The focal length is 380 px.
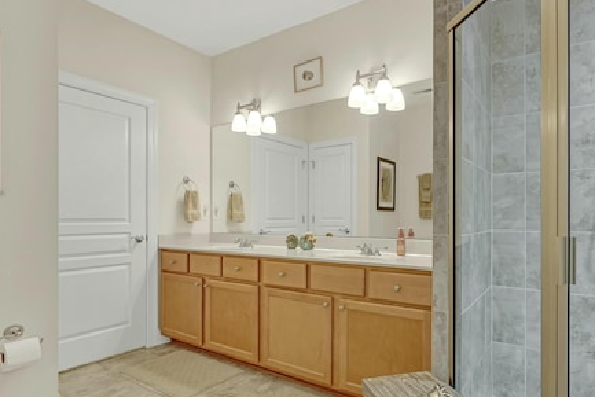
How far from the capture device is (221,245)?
3.42 metres

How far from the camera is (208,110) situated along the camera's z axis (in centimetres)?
375

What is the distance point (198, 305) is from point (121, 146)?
4.47ft

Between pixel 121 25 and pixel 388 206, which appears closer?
pixel 388 206

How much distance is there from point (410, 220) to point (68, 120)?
2.45m

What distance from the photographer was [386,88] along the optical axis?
254 cm

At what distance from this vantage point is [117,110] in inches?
121

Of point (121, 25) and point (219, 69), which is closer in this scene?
point (121, 25)

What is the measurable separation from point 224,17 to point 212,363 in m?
2.63

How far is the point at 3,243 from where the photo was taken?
1.69 m

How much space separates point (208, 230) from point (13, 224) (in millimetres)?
1980

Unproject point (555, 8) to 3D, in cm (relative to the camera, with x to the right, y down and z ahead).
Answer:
(74, -54, 106)

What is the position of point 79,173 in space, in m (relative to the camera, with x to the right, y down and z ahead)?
(-1.53, -0.17, 2.84)

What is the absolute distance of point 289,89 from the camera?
3222 millimetres

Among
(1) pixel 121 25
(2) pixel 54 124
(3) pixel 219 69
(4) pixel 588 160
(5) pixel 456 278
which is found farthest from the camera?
(3) pixel 219 69

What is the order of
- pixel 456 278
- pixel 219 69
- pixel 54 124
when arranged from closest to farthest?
pixel 456 278
pixel 54 124
pixel 219 69

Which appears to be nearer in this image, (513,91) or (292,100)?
(513,91)

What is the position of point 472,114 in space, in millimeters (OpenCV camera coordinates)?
(761, -362, 1614)

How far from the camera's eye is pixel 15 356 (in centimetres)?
161

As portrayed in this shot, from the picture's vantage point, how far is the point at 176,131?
346 centimetres

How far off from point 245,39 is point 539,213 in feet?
9.64

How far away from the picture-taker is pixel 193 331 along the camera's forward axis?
296 centimetres

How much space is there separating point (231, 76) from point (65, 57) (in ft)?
4.22
